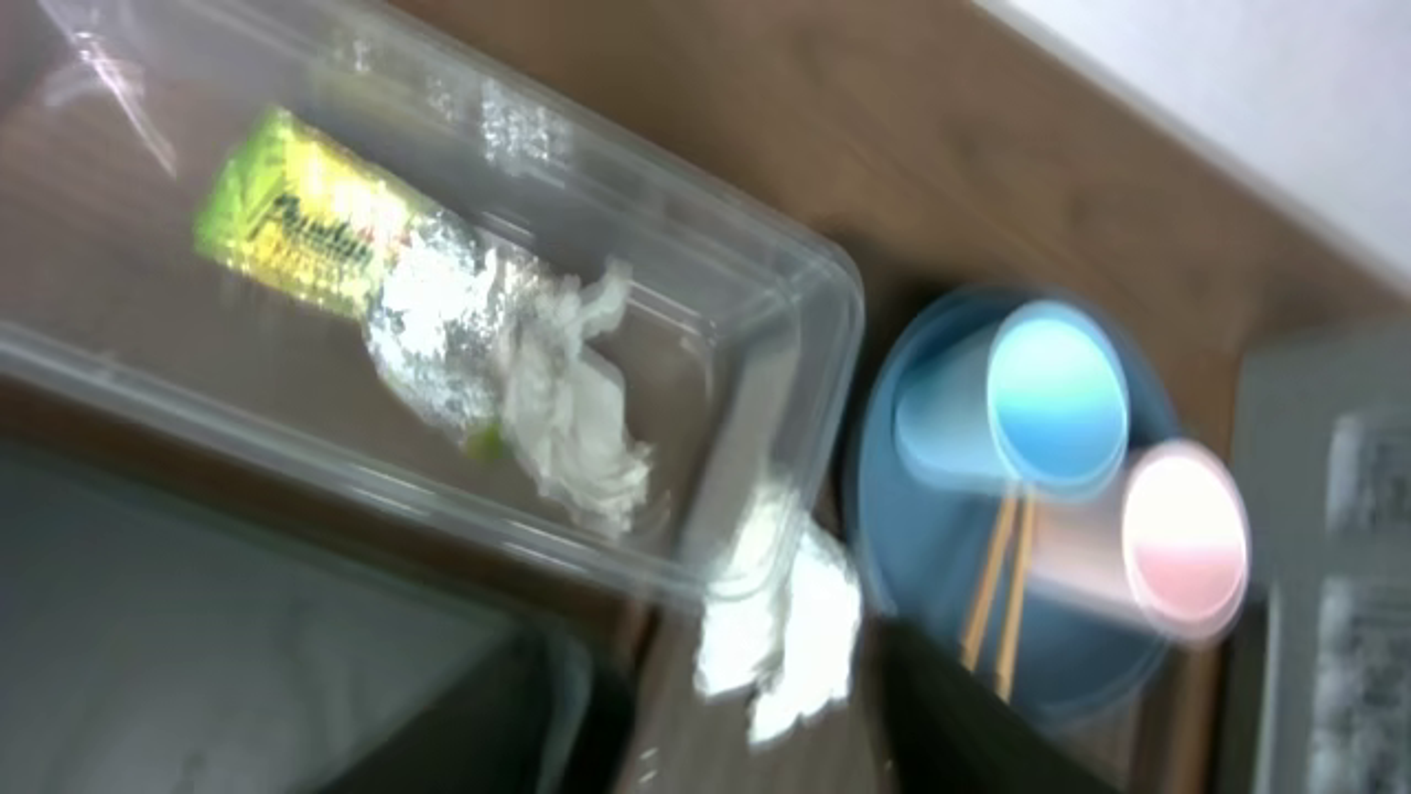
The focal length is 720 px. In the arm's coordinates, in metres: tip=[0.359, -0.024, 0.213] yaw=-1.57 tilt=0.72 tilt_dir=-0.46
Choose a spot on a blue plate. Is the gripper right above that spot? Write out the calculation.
Blue plate: pixel (918, 528)
Spot straight below the gripper: (513, 565)
Offset right in the image ≈ 0.198 m
Offset up in the image ≈ 0.018 m
Image right, in the arm's axes = (cos(yaw), sin(yaw)) = (cos(-1.57), sin(-1.57)) = (0.001, -1.000)
Image up, in the arm's axes = (-sin(yaw), cos(yaw)) = (1.000, 0.001)
Move = offset right * image right + offset up * image up = 0.198 * (0.001, -1.000) + 0.018 * (1.000, 0.001) = (0.018, -0.198) m
New position = tip + move = (0.359, -0.024) + (0.018, -0.198) = (0.377, -0.222) m
Length of the move = sqrt(0.018^2 + (-0.198)^2) = 0.199 m
Lined up (within 0.02 m)? 0.199 >= 0.02, so no
